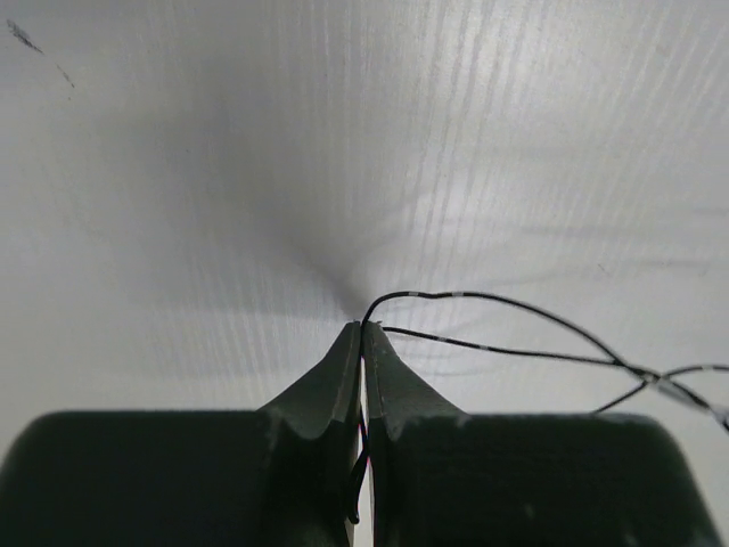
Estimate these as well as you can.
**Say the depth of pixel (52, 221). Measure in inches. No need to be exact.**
approx. 5 inches

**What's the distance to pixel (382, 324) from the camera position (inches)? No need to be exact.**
approx. 6 inches

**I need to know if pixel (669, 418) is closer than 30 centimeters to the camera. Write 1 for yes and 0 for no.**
1

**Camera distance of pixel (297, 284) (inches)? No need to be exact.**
approx. 6 inches

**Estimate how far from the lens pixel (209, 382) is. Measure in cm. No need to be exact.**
approx. 17 centimeters

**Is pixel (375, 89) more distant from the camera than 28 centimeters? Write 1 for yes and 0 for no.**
0

